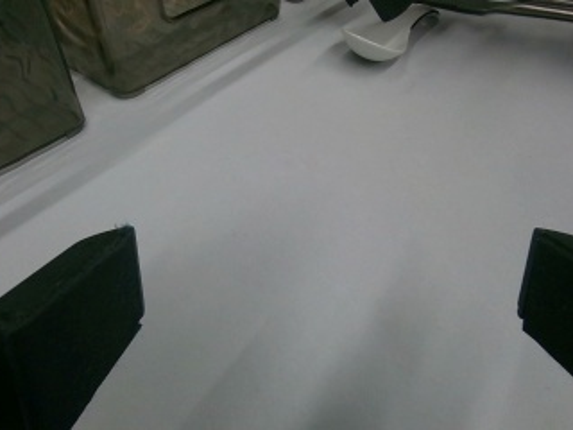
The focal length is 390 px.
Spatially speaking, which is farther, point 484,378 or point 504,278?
point 504,278

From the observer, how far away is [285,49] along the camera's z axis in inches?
10.49

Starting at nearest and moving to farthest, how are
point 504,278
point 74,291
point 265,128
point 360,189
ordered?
1. point 74,291
2. point 504,278
3. point 360,189
4. point 265,128

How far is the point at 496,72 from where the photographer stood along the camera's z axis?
0.275 metres

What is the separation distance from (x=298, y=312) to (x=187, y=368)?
44mm

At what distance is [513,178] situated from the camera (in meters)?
0.207

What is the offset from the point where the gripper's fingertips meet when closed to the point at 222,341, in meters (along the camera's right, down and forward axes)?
(-0.035, 0.037, 0.025)

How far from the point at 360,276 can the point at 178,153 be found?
0.107 metres

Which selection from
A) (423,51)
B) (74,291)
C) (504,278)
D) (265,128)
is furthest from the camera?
(423,51)

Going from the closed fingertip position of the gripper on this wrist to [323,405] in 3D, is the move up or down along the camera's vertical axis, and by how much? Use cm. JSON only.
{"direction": "down", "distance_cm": 5.5}

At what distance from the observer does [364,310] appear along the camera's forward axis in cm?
15.1

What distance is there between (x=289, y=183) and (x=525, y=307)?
12.4 cm

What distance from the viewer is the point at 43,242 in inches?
6.14

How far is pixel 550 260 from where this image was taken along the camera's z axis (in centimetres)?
7.4

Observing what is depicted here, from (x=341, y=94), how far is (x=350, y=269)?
0.125 metres

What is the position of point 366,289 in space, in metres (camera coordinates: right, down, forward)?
(0.032, 0.030, 0.156)

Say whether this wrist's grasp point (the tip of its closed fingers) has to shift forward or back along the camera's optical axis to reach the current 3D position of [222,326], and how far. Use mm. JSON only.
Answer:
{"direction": "forward", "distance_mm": 28}

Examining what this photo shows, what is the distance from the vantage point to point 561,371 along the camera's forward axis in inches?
5.59

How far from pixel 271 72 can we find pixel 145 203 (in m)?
0.125

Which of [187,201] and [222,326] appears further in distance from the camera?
[187,201]

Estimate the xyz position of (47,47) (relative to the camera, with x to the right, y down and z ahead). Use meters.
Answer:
(-0.100, -0.070, 0.164)

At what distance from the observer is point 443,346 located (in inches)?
5.68

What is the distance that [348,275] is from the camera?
16.0cm

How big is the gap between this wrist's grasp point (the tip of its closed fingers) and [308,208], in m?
0.067

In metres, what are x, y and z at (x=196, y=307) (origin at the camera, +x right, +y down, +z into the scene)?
(-0.033, 0.034, 0.145)

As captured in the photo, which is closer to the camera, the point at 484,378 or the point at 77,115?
the point at 484,378

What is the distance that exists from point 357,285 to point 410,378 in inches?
1.55
